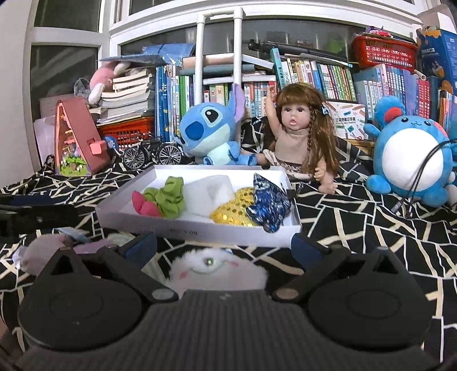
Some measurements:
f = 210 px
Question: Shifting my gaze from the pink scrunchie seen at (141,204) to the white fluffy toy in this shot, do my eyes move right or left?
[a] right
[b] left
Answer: a

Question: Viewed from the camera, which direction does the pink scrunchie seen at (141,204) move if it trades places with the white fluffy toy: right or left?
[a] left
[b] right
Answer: b

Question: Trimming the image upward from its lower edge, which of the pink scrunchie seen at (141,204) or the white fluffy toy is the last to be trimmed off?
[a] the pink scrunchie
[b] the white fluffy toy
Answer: a

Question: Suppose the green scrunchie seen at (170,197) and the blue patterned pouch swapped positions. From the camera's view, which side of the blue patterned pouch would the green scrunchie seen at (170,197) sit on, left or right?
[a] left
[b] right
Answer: b

